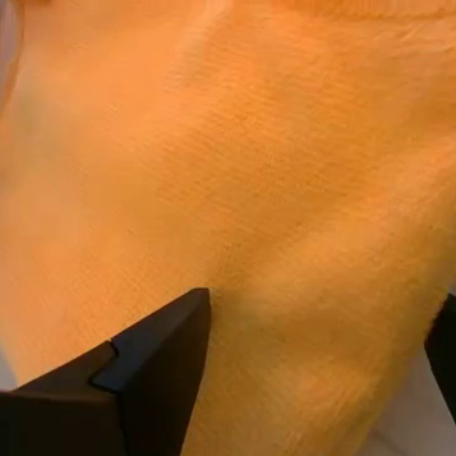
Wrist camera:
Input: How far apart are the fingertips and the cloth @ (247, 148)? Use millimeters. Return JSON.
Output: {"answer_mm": 54}
